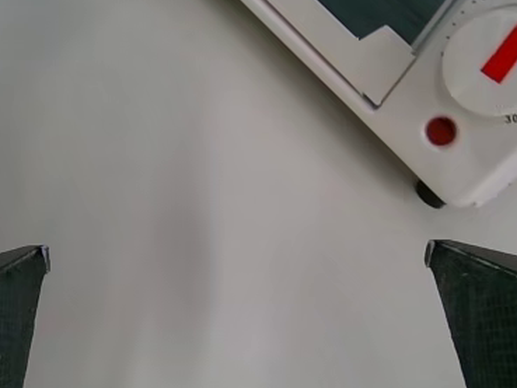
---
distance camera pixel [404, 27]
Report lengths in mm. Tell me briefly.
The scene depth at pixel [404, 27] is 257 mm.
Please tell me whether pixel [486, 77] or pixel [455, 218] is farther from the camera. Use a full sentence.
Of pixel [486, 77] and pixel [455, 218], the one with the larger depth is pixel [455, 218].
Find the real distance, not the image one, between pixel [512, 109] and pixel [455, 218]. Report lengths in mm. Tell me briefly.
Pixel [512, 109] and pixel [455, 218] sit about 79 mm from each other.
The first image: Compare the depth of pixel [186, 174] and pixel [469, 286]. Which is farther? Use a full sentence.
Out of pixel [186, 174] and pixel [469, 286], the one further from the camera is pixel [186, 174].
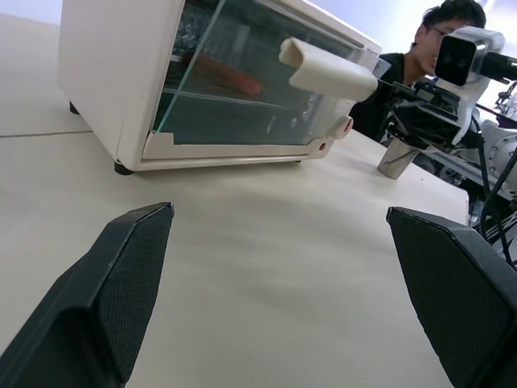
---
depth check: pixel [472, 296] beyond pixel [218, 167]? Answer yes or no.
no
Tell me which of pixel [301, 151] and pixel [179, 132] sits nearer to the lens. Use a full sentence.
Of pixel [179, 132] and pixel [301, 151], the one nearer the lens is pixel [179, 132].
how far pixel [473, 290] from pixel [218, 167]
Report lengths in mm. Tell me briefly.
As the crow flies, pixel [473, 290] to pixel [218, 167] is 318 mm.
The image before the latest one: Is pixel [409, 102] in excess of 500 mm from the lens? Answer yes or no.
no
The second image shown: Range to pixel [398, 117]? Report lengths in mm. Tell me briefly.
The distance between the lens and pixel [398, 117] is 338 mm.
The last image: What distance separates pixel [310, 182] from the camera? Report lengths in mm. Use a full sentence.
From where the picture was taken, pixel [310, 182] is about 432 mm away.
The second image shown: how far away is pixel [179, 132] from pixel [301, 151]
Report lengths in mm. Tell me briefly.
Between pixel [301, 151] and pixel [179, 132], the distance is 198 mm.
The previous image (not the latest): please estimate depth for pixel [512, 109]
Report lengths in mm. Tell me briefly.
Measured from the camera, pixel [512, 109] is 207 mm away.
